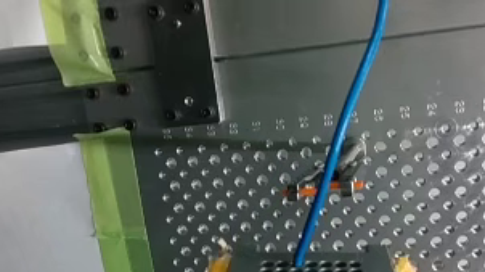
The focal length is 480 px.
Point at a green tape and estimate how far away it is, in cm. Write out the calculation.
Location: (71, 20)
Edges: (50, 47), (102, 35)
Apparent span = √((102 − 50)² + (47 − 35)²) = 53 px
Real span ≈ 4.7 cm
Distance from the camera = focal length × real span ÷ apparent span = 480 × 4.7 ÷ 53 = 42.6 cm
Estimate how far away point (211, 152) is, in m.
0.41
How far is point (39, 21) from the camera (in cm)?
40.6
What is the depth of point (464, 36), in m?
0.35
